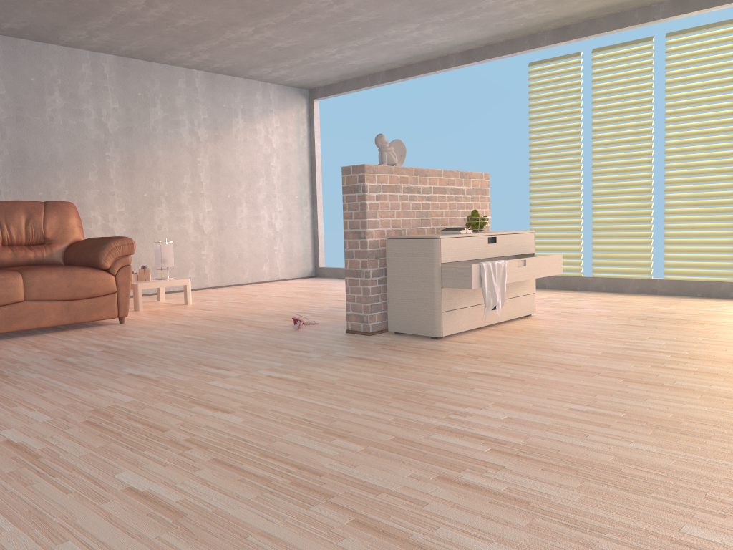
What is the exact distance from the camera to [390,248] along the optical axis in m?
3.91

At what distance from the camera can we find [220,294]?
6664mm

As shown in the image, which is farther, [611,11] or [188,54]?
[188,54]

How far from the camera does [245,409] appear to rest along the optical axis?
2.42 metres

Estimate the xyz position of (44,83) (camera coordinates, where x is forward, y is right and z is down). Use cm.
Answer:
(595, -302, -179)

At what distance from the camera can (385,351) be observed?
3.44 m

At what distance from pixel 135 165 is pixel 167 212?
1.97 feet

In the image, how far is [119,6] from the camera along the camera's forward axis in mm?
5026

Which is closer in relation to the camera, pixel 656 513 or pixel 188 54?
pixel 656 513

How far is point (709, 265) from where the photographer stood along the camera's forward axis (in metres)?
5.27

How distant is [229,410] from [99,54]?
520 centimetres

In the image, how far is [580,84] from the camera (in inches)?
231

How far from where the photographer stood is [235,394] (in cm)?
266

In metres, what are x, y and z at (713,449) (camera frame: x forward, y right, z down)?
(1.87, 1.02, 0.51)

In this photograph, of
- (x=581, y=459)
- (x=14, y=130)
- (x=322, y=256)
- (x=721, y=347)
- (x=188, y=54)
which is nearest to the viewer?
(x=581, y=459)

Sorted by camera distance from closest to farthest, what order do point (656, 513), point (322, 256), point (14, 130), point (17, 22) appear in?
point (656, 513) → point (17, 22) → point (14, 130) → point (322, 256)

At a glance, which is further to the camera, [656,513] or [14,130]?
[14,130]

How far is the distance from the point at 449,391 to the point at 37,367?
2.17 meters

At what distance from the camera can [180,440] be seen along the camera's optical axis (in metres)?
2.09

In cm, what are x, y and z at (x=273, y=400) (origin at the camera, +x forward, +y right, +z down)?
(254, -37, 50)

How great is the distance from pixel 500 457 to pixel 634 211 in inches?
174

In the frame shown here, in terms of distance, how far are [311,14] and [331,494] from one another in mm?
4658

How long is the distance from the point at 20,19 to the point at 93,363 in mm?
3515
